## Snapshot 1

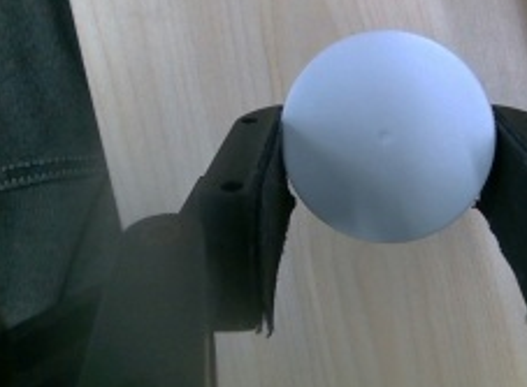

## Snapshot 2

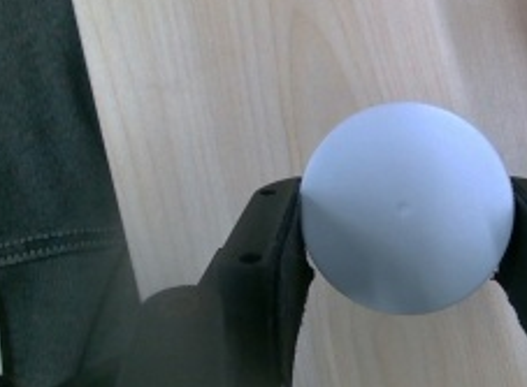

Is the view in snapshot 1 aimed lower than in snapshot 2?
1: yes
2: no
1
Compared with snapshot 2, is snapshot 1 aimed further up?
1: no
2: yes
1
